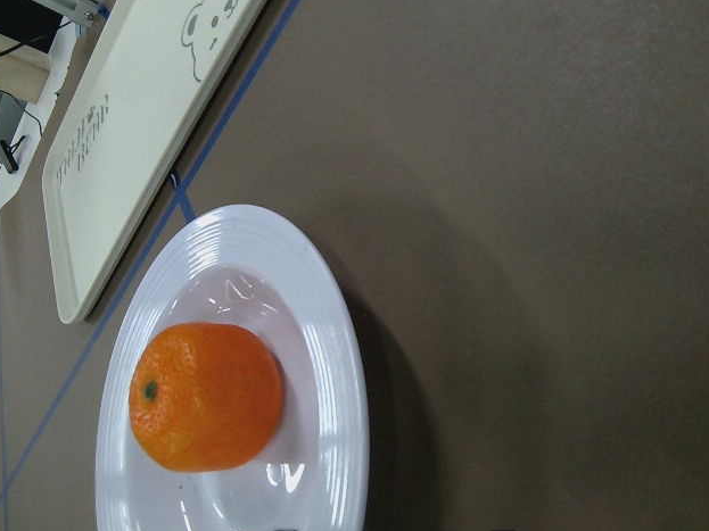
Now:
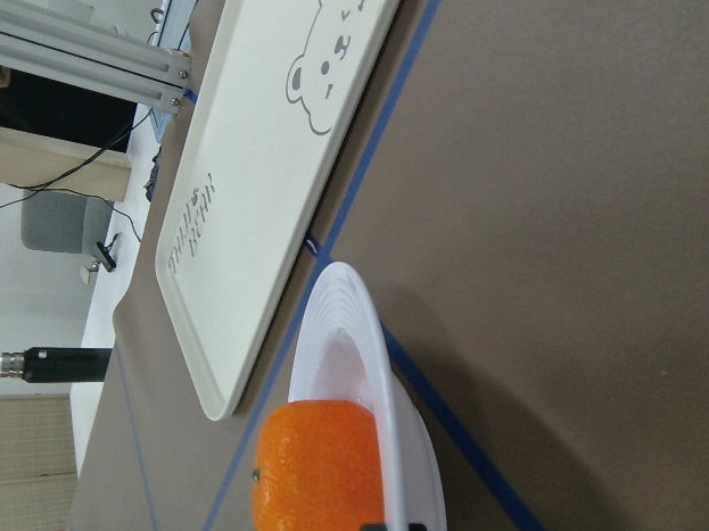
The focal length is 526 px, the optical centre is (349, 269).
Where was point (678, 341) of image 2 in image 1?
[379, 293]
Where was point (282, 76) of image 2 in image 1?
[182, 19]
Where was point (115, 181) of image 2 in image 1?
[30, 81]
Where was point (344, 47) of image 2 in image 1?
[232, 7]
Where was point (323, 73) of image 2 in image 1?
[212, 26]
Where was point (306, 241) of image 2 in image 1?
[170, 175]
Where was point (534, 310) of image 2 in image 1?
hidden
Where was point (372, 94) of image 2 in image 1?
[244, 57]
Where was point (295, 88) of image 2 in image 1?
[189, 33]
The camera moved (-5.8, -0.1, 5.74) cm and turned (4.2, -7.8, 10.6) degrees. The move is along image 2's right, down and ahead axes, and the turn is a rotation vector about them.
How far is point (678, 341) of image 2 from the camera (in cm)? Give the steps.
In image 1: (379, 293)
Lens distortion: small
Corrected for the turn = (379, 293) rotated by (-4.2, 7.8, -10.6) degrees = (460, 320)
Shift in x = 460 - 678 = -218 px
Pixels from centre = 460 - 349 = 111 px
Depth = (focal length · move right - pixels from centre · move ahead) / shift = (526 · (-5.8) - 111 · 5.74) / (-218) = (-3050.8 - 637.14) / (-218) = -3687.94 / (-218) = 16.9 cm
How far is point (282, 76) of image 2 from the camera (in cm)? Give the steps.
In image 1: (182, 19)
Lens distortion: small
Corrected for the turn = (182, 19) rotated by (-4.2, 7.8, -10.6) degrees = (225, 99)
Shift in x = 225 - 282 = -57 px
Pixels from centre = 225 - 349 = -124 px
Depth = (focal length · move right - pixels from centre · move ahead) / shift = (526 · (-5.8) - (-124) · 5.74) / (-57) = (-3050.8 - (-711.76)) / (-57) = -2339.04 / (-57) = 41.0 cm
